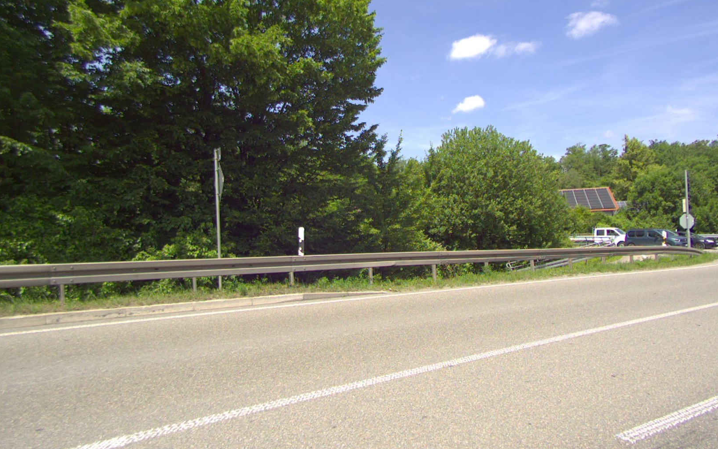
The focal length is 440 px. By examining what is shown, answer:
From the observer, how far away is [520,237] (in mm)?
24839

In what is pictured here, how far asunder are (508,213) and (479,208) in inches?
70.4

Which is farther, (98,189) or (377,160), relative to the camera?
(377,160)

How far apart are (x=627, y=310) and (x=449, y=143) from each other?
18.4m

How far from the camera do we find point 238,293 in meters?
7.66

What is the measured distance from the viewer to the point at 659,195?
2484 inches

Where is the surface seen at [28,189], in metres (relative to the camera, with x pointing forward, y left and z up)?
(8.70, 6.78, 0.69)

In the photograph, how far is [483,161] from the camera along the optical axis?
26.1 m

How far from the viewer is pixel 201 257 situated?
9466mm

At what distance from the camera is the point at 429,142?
84.4ft

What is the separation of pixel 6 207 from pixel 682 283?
1532 cm

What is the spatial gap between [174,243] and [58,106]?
11.8ft

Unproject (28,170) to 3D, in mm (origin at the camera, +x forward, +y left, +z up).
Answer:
(8902, 6946, 1090)

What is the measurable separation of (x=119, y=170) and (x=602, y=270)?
1413cm

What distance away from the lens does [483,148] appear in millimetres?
25345

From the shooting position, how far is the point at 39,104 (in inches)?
329

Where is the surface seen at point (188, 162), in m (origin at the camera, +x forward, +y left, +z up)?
(10.94, 4.37, 1.51)

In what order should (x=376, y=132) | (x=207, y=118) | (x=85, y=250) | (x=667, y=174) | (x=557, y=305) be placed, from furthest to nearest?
(x=667, y=174), (x=376, y=132), (x=207, y=118), (x=85, y=250), (x=557, y=305)

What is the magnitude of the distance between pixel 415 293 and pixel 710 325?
4.63 metres

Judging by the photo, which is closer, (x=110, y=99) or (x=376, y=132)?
(x=110, y=99)

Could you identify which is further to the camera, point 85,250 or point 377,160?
point 377,160

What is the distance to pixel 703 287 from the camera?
34.5 ft

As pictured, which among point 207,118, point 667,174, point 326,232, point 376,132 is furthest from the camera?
point 667,174
